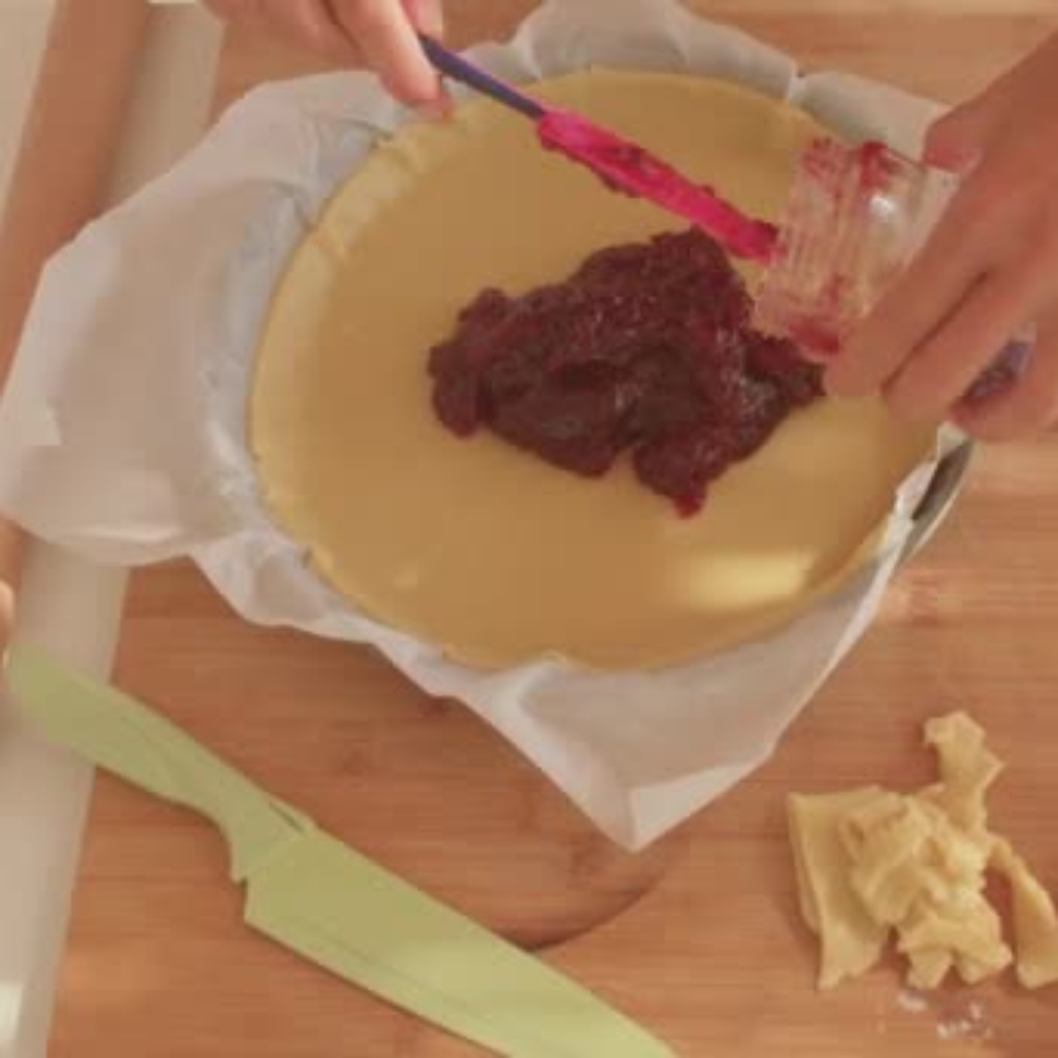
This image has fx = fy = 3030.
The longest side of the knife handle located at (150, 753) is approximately 12 centimeters.
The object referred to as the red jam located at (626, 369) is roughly 14 centimeters long.
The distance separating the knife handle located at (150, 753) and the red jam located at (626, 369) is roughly 22 centimeters.
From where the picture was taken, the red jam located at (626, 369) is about 109 centimeters away.
